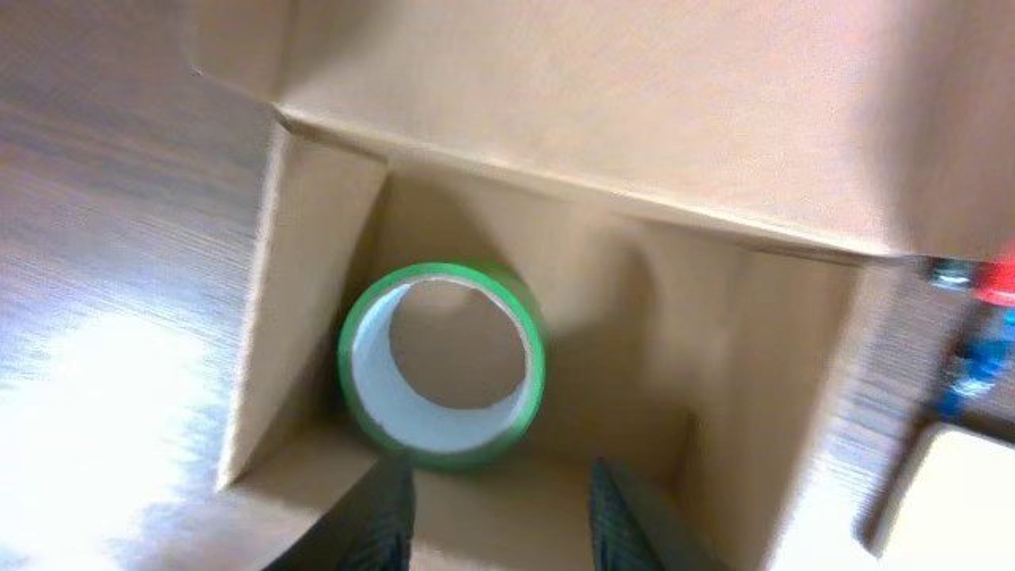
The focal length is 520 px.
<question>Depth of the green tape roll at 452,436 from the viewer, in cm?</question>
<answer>Roughly 24.2 centimetres.</answer>
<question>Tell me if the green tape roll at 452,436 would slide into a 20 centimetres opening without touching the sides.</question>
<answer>Yes.</answer>
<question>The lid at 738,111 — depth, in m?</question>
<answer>Roughly 0.150 metres.</answer>
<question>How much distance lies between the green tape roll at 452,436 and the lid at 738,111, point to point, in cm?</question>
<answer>Roughly 17.9 centimetres.</answer>
